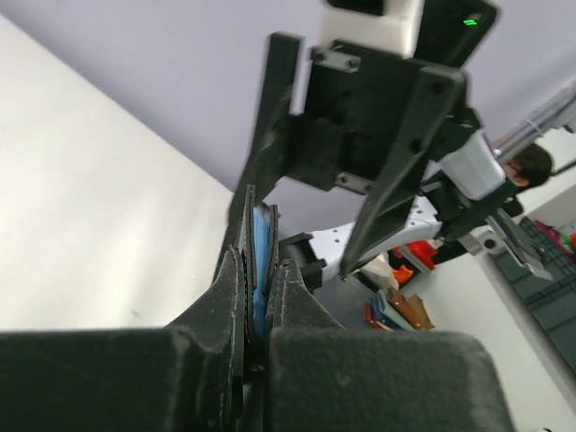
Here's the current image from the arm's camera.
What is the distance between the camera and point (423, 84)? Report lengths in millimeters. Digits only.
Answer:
200
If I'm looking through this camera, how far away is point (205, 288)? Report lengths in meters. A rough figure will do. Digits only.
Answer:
0.55
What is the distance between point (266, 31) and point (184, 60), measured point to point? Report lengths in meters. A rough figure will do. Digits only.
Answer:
0.16
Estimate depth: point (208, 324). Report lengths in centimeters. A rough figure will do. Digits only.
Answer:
8
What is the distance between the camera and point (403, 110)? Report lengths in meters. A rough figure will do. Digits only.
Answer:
0.23
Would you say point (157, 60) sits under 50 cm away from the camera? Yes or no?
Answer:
no
